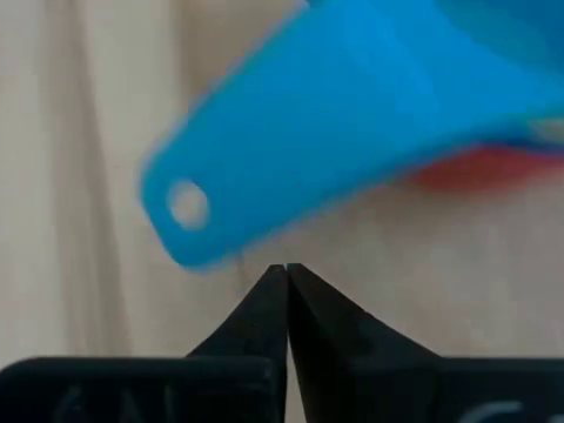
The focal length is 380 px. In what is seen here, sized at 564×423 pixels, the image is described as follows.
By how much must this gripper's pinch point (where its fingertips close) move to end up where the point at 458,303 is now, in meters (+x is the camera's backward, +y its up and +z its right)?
(-0.019, -0.010, 0.056)

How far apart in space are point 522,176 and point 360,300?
67mm

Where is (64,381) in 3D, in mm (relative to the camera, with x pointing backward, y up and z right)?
(-33, -16, -20)

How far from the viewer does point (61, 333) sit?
13.8 cm

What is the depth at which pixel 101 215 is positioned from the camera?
0.471ft

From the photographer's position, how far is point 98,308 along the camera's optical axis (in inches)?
5.44

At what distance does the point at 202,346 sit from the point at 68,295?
10.6 centimetres

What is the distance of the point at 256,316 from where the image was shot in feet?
0.23

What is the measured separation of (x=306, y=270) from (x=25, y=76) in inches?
5.89

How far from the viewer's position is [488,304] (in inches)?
5.02

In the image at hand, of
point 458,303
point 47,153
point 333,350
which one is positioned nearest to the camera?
point 333,350

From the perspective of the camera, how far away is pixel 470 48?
0.07 metres

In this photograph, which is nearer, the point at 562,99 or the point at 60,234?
the point at 562,99

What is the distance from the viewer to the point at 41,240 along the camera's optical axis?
0.473ft

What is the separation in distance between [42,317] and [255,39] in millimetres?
137

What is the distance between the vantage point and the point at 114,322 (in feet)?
0.45

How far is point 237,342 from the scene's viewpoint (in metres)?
0.06

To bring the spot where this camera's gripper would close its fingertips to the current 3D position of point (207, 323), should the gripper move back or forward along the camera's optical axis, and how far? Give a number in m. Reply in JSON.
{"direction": "forward", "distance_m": 0.025}

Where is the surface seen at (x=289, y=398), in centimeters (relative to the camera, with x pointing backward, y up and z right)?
(-12.8, -6.3, 0.2)

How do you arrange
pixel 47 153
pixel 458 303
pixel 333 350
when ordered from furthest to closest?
pixel 47 153 → pixel 458 303 → pixel 333 350

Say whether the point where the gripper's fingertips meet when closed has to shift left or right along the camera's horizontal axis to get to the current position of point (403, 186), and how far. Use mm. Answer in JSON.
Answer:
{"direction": "right", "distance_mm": 41}

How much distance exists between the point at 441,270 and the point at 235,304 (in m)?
0.07

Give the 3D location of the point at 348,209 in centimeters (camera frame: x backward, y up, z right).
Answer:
(-13.6, 0.1, 2.3)

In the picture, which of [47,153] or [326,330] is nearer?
[326,330]

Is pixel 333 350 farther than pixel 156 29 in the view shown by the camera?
No

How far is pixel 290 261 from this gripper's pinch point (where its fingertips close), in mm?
26

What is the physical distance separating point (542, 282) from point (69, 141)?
178 millimetres
